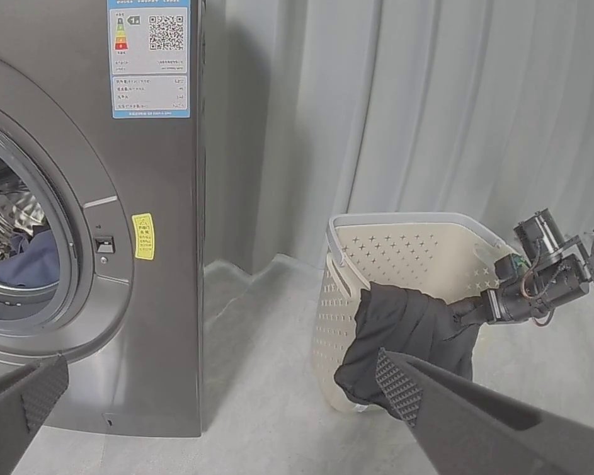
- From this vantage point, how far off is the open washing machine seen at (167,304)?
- Roughly 35.5 cm from the viewpoint.
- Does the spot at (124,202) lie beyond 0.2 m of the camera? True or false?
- True
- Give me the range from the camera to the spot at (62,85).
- Depth: 20.4 cm.
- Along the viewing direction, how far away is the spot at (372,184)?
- 100.4 cm.
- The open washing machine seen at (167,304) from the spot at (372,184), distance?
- About 78.8 cm apart.
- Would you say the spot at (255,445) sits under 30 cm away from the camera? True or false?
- False
